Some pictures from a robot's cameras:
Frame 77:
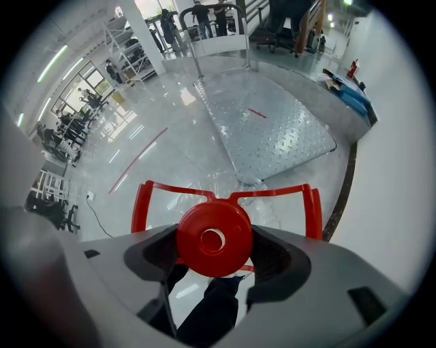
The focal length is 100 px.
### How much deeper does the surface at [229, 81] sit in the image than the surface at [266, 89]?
Roughly 9.9 cm

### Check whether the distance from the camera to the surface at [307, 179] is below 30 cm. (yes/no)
No

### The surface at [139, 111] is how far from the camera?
Roughly 111.2 cm

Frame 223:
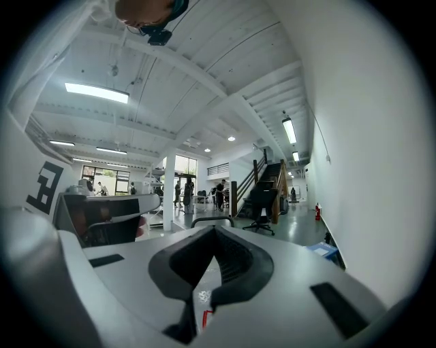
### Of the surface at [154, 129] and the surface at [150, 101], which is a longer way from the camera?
The surface at [154, 129]

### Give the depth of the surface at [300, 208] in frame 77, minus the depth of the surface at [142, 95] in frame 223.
-93.5 cm

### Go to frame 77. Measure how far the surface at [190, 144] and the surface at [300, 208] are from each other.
Roughly 84.3 cm

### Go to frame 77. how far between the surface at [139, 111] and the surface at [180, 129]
Roughly 98.5 cm

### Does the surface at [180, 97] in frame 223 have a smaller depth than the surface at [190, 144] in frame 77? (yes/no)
No

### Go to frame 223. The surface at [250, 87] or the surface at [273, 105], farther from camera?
The surface at [273, 105]

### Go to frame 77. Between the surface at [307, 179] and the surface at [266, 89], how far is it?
Roughly 68.0 cm

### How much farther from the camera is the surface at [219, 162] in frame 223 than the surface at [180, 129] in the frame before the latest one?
305.8 cm

